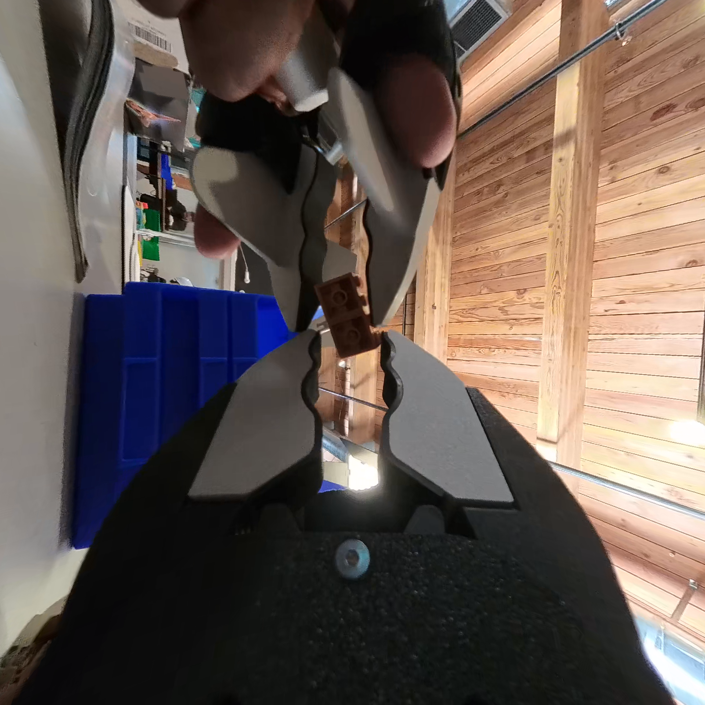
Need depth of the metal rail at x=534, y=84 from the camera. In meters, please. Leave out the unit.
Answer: 1.91
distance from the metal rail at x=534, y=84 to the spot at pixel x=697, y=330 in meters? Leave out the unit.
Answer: 1.81
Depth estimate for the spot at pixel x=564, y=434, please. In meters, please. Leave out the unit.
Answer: 2.01
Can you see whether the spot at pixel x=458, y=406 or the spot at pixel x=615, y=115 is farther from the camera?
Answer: spot at pixel x=615, y=115
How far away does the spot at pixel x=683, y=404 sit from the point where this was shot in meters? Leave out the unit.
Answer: 1.72
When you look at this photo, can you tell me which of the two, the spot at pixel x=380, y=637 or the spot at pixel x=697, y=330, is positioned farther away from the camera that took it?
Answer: spot at pixel x=697, y=330
